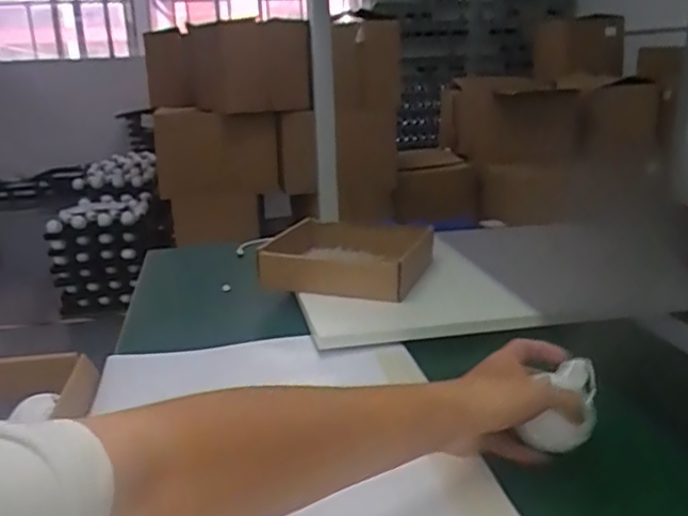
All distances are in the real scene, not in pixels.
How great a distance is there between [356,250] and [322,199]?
13.3 cm

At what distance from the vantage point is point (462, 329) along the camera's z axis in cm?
76.6

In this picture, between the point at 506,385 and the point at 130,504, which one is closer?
the point at 130,504

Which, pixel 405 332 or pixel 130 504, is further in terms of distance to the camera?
pixel 405 332

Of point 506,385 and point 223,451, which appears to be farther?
point 506,385

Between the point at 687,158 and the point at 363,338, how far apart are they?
2.546 feet

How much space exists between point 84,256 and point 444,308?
2243mm

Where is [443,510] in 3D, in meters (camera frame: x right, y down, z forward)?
(0.073, 0.186, 0.479)

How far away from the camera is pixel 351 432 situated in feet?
1.332

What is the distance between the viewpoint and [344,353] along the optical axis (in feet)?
2.409

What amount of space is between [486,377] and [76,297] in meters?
2.580

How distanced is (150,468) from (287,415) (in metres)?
0.083

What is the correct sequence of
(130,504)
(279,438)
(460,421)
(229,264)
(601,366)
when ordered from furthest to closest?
1. (229,264)
2. (601,366)
3. (460,421)
4. (279,438)
5. (130,504)

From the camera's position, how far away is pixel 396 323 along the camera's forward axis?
0.750 metres

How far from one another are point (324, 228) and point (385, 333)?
1.009 ft

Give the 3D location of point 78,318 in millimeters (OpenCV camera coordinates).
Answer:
(-1113, 252, 2722)

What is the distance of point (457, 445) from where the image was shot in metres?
0.469

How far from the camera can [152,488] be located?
33.6 cm

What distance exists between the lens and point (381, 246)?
100.7 centimetres

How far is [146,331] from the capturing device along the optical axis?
115.0 cm

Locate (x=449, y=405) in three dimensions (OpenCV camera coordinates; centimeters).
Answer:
(7.3, 10.2, 44.7)

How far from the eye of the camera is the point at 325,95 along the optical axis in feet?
3.276

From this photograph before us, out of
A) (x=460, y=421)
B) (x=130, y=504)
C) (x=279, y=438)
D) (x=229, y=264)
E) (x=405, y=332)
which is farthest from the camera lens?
(x=229, y=264)
